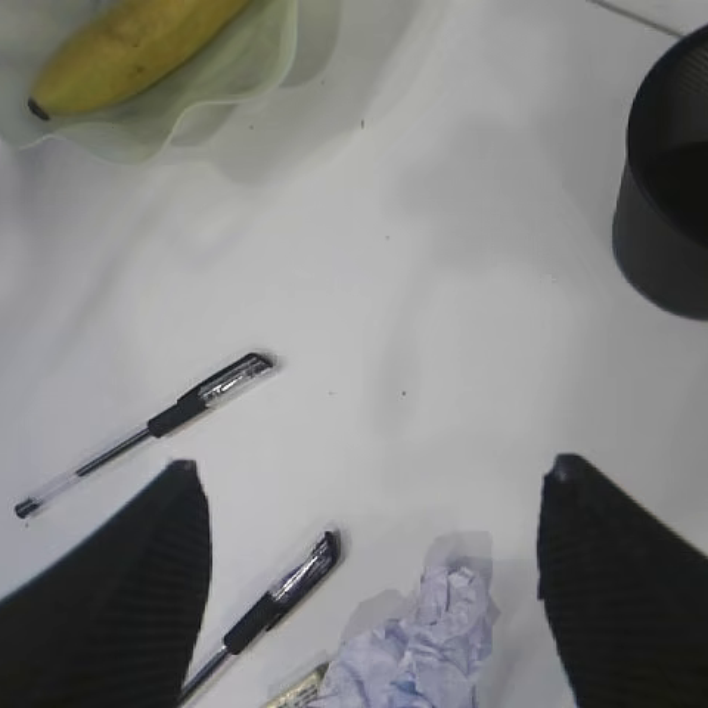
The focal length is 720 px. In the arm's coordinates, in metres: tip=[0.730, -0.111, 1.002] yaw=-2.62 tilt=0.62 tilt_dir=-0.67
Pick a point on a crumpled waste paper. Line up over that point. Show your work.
Crumpled waste paper: at (410, 649)
Spot straight below the gripper: (482, 446)
Offset right in the picture ≈ -0.024 m
Offset up in the picture ≈ -0.073 m
Picture right, in the arm's axes = (cos(yaw), sin(yaw)) = (cos(-2.62), sin(-2.62)) = (-0.867, -0.498)
Picture up, in the arm's axes = (-sin(yaw), cos(yaw)) = (0.498, -0.867)
Move = offset right × picture right + offset up × picture up = -0.024 × (-0.867, -0.498) + (-0.073) × (0.498, -0.867) = (-0.016, 0.075) m
Goal = tip + move = (0.730, -0.111) + (-0.016, 0.075) = (0.714, -0.036) m
Distance to move = √((-0.016)² + 0.075²) = 0.077 m
Already lined up (within 0.02 m)? 0.077 ≥ 0.02, so no
